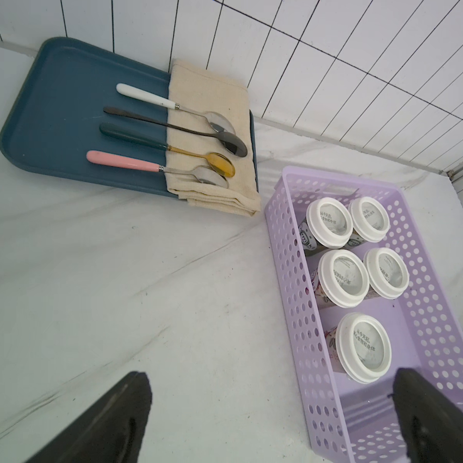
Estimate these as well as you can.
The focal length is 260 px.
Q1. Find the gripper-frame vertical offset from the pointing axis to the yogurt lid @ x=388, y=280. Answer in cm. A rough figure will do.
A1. In the tool frame, the vertical correction needed to align with the yogurt lid @ x=388, y=280 is 14 cm down.

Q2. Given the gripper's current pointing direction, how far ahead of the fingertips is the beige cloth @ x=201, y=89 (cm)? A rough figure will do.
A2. The beige cloth @ x=201, y=89: 42 cm.

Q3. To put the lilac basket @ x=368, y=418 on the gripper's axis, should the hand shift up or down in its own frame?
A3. In the gripper's own frame, the vertical direction toward the lilac basket @ x=368, y=418 is down.

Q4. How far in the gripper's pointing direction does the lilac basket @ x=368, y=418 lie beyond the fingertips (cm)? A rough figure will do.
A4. The lilac basket @ x=368, y=418 is 14 cm ahead.

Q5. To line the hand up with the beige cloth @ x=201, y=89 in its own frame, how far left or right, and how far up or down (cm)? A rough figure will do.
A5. To center the beige cloth @ x=201, y=89 on the tool axis, the gripper moves 10 cm to the left and 9 cm up.

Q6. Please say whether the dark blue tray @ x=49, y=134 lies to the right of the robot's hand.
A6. no

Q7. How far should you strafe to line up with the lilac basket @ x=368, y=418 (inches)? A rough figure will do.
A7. Maybe 6 in to the right.

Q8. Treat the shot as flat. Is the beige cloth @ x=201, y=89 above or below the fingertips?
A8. In the shot, the beige cloth @ x=201, y=89 is above the fingertips.

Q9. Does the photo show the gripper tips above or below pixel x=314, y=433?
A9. The gripper tips appear above pixel x=314, y=433 in the photo.

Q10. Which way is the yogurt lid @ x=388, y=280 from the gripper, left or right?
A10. Right, judging by the image.

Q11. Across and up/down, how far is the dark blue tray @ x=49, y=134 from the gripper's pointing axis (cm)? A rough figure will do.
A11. You'd move 26 cm to the left and 5 cm up.

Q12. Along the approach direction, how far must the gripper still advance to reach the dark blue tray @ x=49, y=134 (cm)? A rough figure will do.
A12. Around 27 cm to go.

